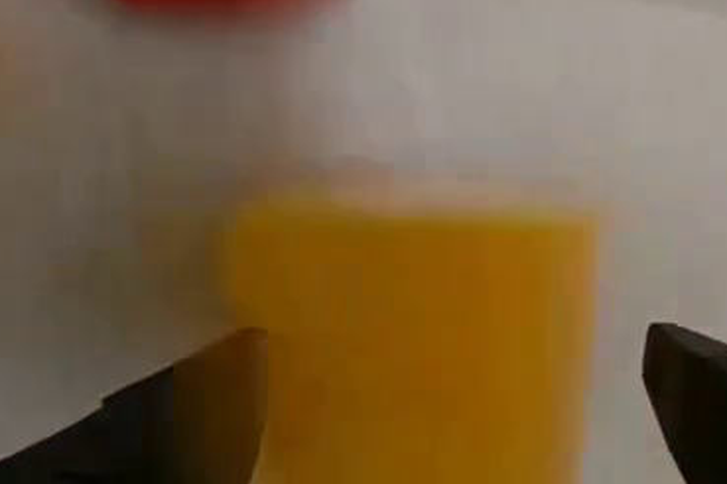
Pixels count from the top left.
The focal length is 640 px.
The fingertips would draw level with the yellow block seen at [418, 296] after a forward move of 11 millimetres.
